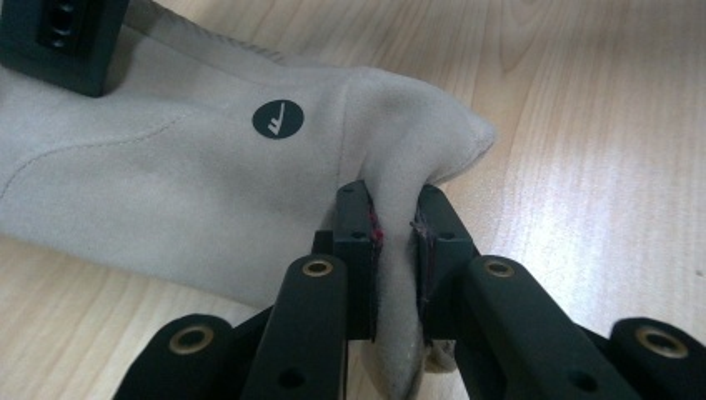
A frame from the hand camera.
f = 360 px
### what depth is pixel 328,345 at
5.3 cm

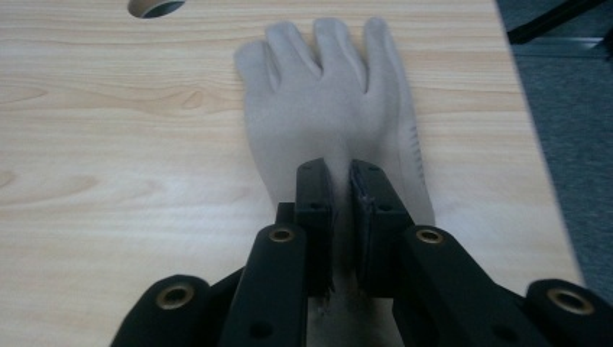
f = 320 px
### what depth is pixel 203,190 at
15.7 cm

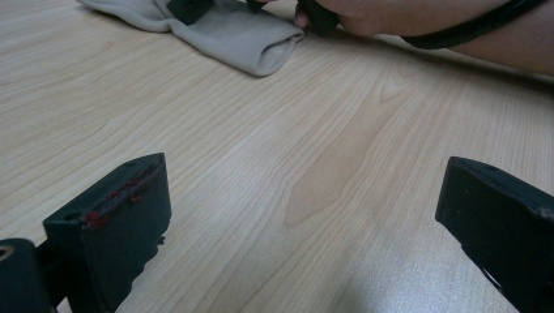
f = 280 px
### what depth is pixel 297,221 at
13.9 cm

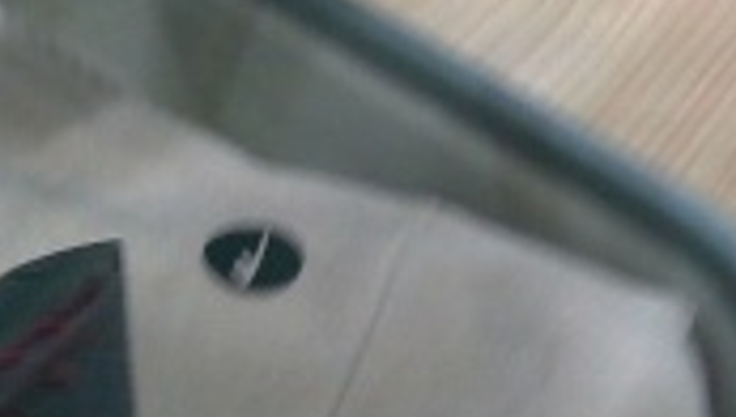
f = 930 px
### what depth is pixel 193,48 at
21.8 cm

